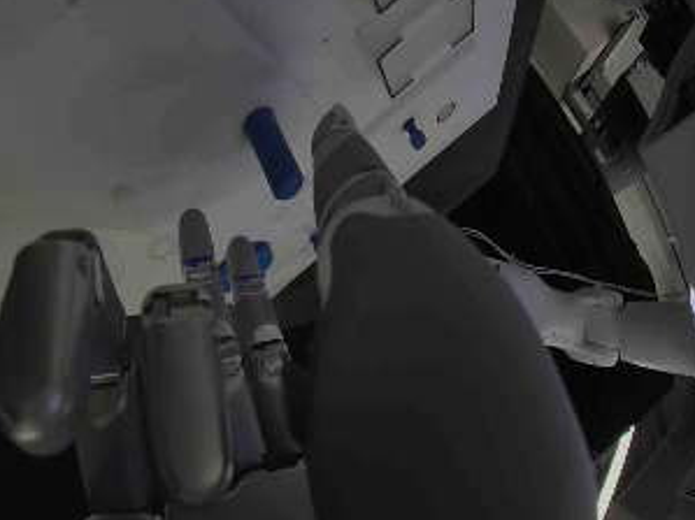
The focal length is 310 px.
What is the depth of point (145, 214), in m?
0.154
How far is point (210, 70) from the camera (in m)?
0.111
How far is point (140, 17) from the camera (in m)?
0.077
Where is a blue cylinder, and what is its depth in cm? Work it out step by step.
Pixel: (263, 133)
Edges: (255, 113), (292, 195)
Apparent span = √((292 − 255)² + (195 − 113)²) = 90 px
Actual span ≈ 3.9 cm
Depth = focal length × actual span ÷ apparent span = 310 × 3.9 ÷ 90 = 13.4 cm
